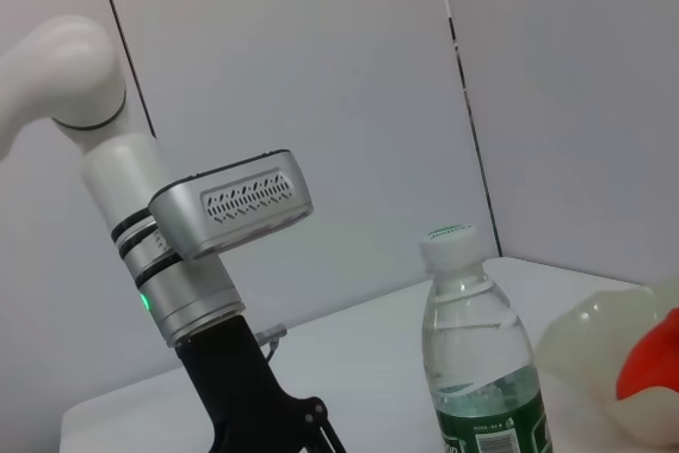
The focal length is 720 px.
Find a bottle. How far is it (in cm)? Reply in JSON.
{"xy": [476, 344], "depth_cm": 38.7}
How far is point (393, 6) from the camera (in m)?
0.910
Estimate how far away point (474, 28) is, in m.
0.891
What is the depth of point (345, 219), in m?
0.936
